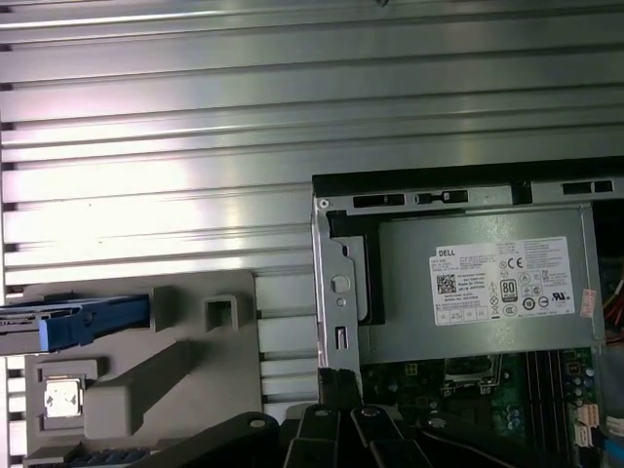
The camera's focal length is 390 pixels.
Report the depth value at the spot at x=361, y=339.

Approximately 20.7 centimetres.

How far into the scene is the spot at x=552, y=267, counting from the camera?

Depth: 21.0 centimetres.

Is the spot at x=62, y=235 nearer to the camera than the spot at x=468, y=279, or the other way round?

It looks like the spot at x=468, y=279 is nearer.

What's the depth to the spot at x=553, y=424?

34.0 centimetres, roughly.

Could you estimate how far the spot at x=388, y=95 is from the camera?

37.6 centimetres from the camera.

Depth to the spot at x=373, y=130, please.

Around 37.5 centimetres.

